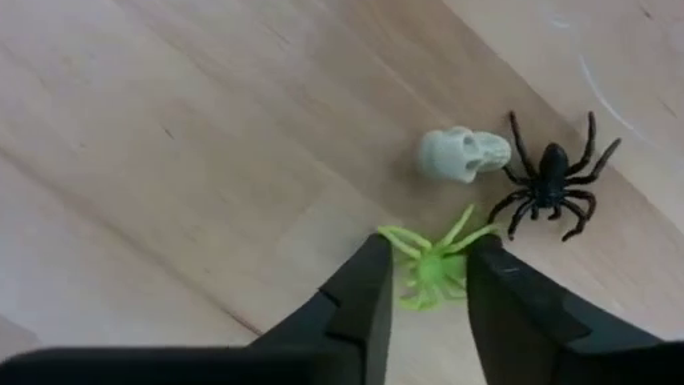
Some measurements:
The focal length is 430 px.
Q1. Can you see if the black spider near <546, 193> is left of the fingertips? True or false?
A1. False

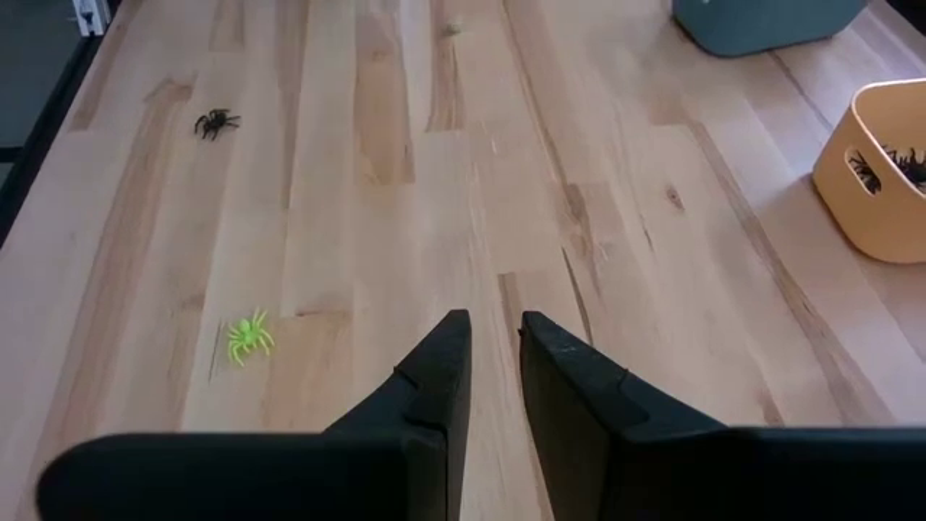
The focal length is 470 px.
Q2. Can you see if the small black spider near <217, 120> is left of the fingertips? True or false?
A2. True

